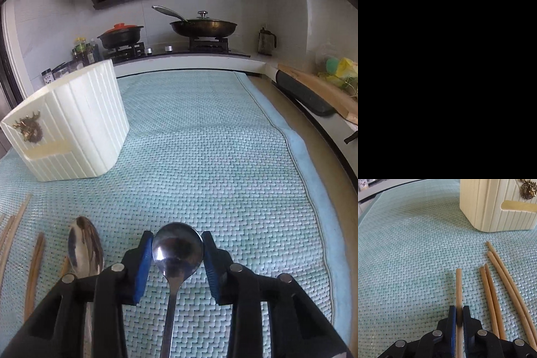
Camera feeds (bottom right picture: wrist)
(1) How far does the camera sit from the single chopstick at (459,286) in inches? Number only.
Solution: 5.5
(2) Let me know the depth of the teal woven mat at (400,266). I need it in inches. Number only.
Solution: 6.7
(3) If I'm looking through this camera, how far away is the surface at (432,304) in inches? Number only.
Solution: 5.3
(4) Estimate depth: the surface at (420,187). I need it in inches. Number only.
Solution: 16.1
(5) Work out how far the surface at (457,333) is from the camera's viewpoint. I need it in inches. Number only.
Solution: 4.3
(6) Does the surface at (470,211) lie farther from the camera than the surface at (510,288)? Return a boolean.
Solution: True
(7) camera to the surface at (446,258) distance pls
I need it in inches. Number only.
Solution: 6.8
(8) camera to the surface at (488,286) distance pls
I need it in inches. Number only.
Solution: 5.4
